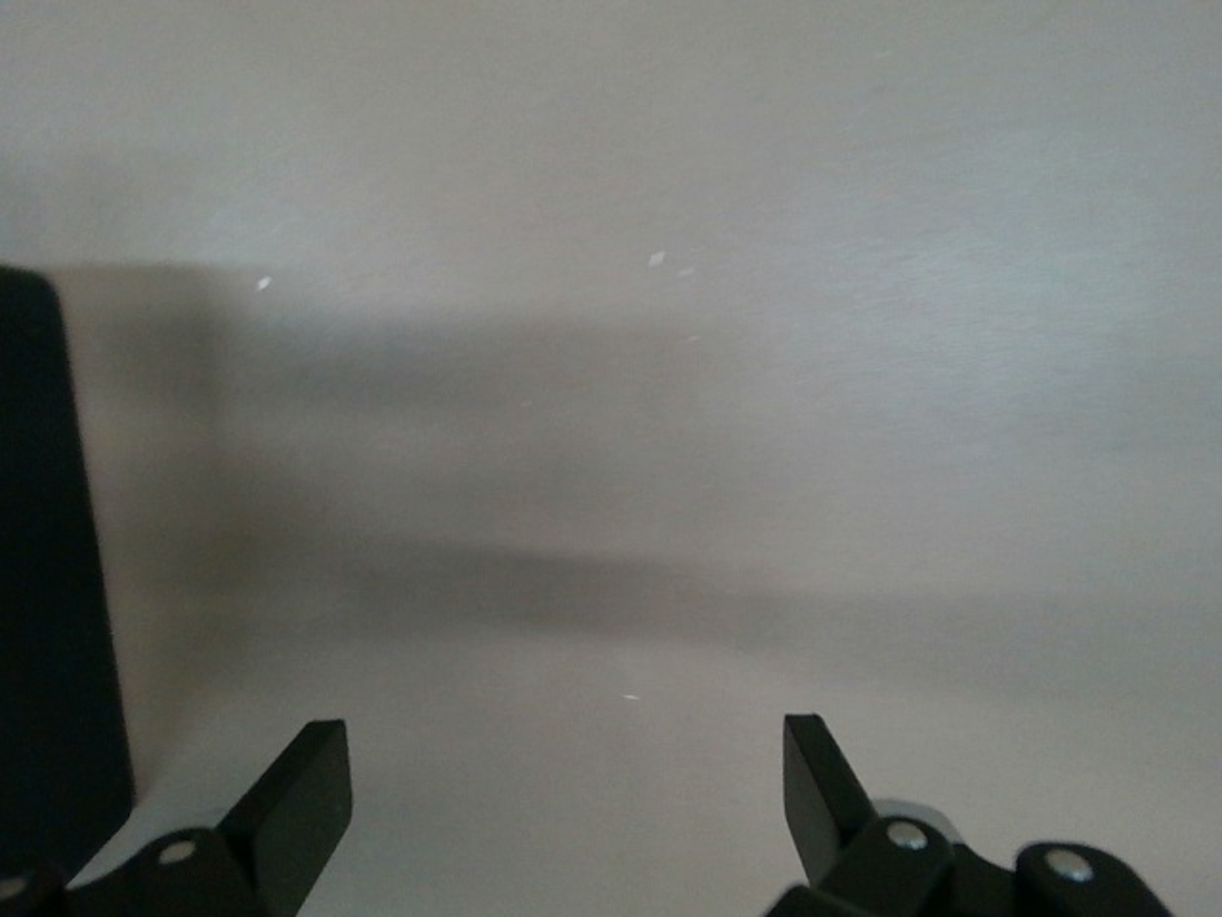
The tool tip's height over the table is 0.10 m.
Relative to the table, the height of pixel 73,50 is 0.00 m.
